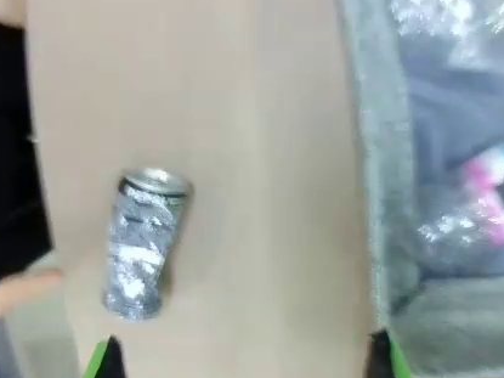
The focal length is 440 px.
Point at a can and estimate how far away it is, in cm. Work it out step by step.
Location: (141, 244)
Edge pixels: (121, 314), (160, 168)
Size in the image = sqrt((160 - 121)^2 + (314 - 168)^2) = 151 px
True size ≈ 11.9 cm
Distance = focal length * true size / size in the image = 440 * 11.9 / 151 = 34.7 cm
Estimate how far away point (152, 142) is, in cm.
34.5
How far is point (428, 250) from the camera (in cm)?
29.0
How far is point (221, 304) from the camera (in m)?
0.360
